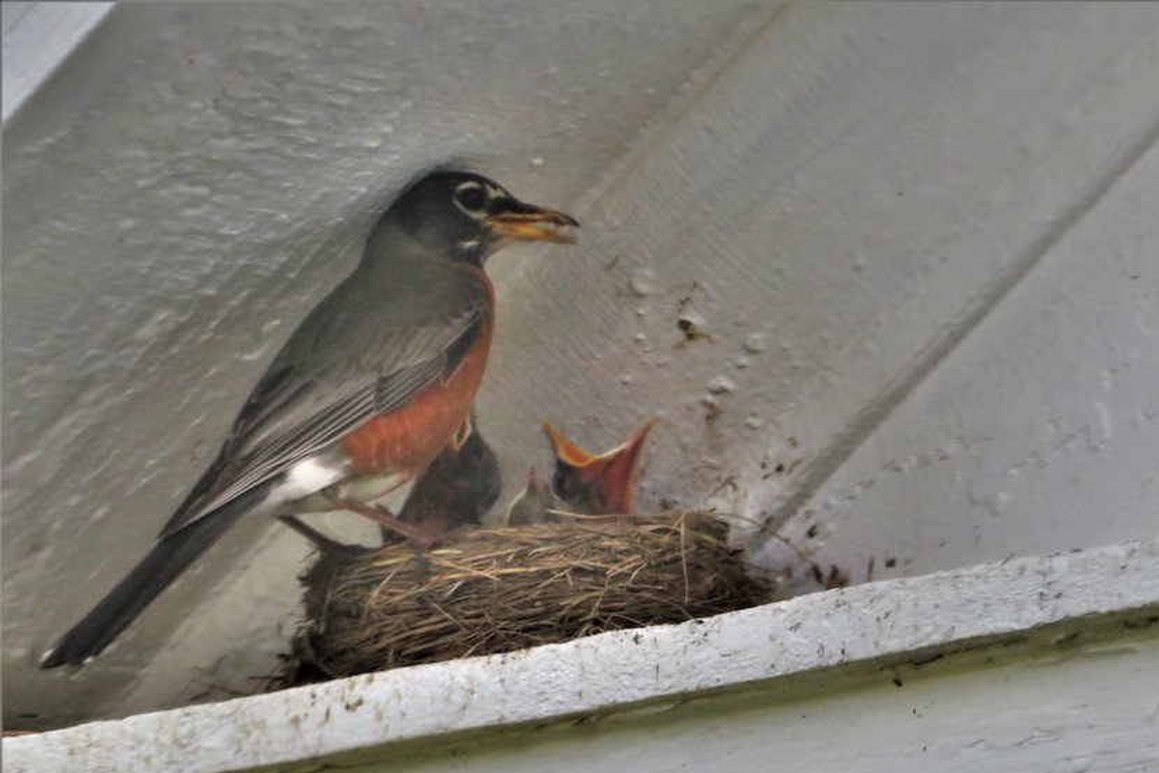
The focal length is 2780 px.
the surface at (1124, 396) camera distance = 93.1 centimetres
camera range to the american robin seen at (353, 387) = 93.8 centimetres
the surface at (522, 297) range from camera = 100.4 centimetres
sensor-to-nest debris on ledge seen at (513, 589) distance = 92.9 centimetres
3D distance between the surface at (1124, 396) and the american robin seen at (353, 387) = 26.0 centimetres
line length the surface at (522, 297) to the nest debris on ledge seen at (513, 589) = 13.0 centimetres
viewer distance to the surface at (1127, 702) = 75.2 centimetres
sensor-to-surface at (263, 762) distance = 79.3 centimetres
